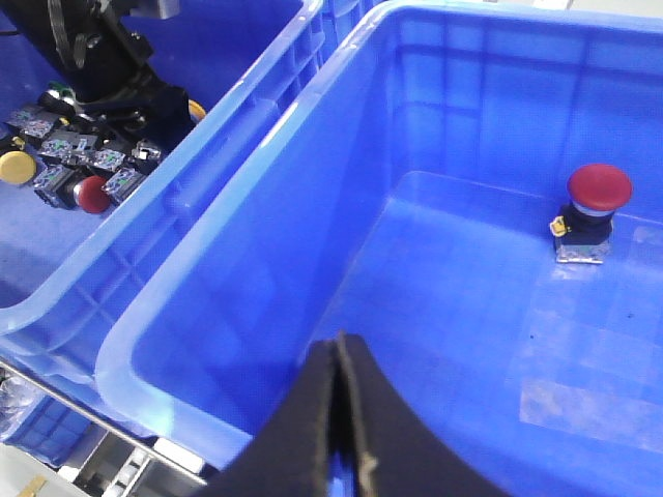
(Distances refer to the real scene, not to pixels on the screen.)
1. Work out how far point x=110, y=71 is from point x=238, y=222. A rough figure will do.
9 inches
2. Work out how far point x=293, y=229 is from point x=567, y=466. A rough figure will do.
8 inches
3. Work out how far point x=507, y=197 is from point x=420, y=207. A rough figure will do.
3 inches
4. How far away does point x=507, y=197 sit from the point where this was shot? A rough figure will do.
16 inches
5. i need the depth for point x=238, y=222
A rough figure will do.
10 inches
